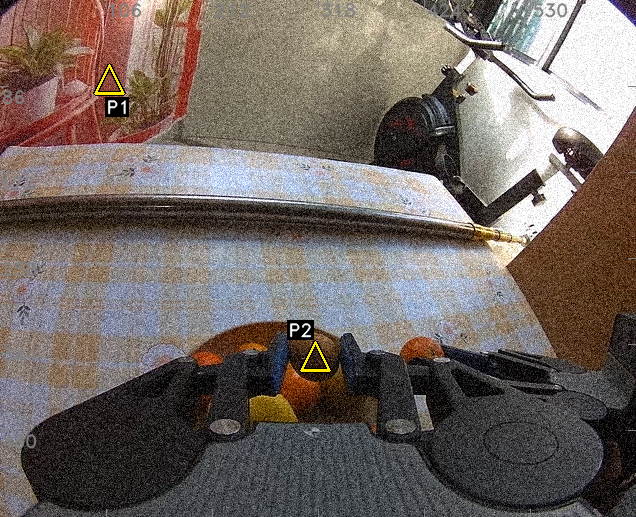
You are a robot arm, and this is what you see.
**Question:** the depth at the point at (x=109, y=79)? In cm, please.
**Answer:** 53.9 cm

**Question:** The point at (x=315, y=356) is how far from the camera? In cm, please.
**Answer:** 12.9 cm

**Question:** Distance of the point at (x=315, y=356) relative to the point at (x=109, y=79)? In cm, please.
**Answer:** 88.3 cm

